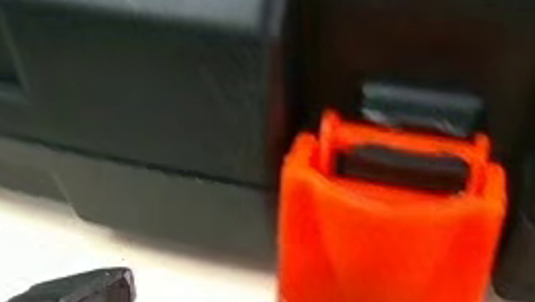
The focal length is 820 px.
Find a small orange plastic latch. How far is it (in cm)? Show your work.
Pixel: (385, 259)
Endpoints: (277, 235), (491, 272)
Span in the image = √((491 − 277)² + (272 − 235)²) = 217 px
True span ≈ 2.7 cm
Distance from the camera = focal length × true span / span in the image = 820 × 2.7 / 217 = 10.2 cm
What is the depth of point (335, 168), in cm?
10.5
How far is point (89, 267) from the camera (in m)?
0.144
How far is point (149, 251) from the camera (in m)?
0.145
